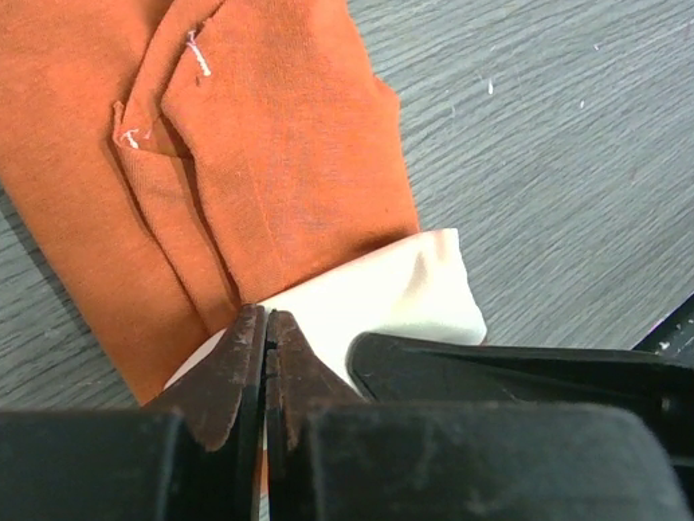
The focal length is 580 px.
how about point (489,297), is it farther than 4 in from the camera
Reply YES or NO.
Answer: YES
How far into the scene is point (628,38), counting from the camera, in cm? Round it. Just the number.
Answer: 25
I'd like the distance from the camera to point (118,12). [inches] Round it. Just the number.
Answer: 5
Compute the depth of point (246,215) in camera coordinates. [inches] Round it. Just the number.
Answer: 6
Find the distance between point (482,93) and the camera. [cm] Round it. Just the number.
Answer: 20
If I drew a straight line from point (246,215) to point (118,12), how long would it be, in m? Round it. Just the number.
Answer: 0.06
